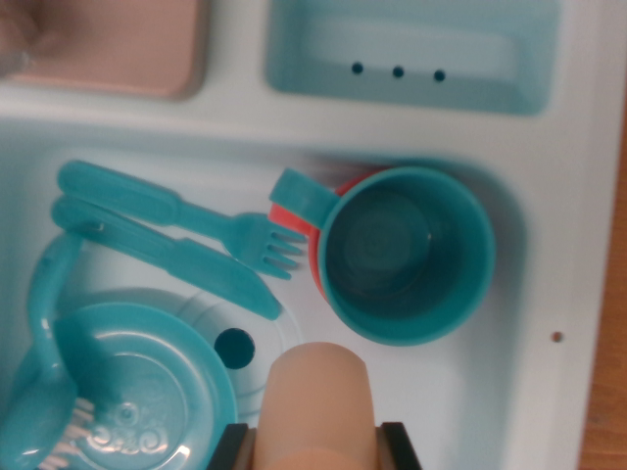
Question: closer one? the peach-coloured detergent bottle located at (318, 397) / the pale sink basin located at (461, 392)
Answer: The peach-coloured detergent bottle

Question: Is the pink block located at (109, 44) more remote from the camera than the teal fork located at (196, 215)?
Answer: No

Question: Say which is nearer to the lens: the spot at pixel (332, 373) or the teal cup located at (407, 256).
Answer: The spot at pixel (332, 373)

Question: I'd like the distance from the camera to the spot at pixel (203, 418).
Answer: Approximately 25.7 centimetres

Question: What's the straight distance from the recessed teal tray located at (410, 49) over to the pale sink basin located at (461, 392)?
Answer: Approximately 14.0 centimetres

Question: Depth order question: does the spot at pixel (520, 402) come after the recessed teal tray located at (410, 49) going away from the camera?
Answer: No

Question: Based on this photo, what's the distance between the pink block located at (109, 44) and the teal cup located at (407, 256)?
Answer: Approximately 12.9 centimetres

